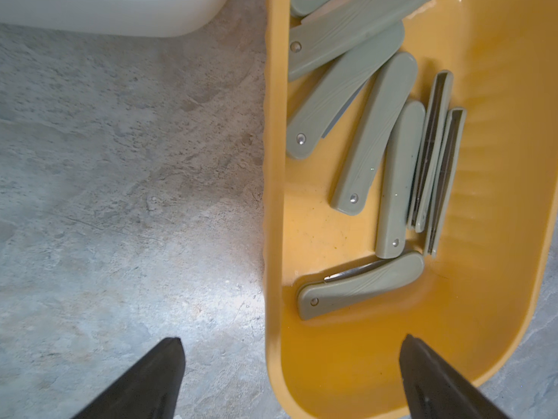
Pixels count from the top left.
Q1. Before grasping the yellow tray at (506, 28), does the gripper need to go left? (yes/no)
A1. no

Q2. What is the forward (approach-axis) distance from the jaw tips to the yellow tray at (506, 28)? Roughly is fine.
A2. 0.12 m

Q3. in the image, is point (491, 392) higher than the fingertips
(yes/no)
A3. no

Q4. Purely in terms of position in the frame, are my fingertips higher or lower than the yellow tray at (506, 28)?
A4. lower

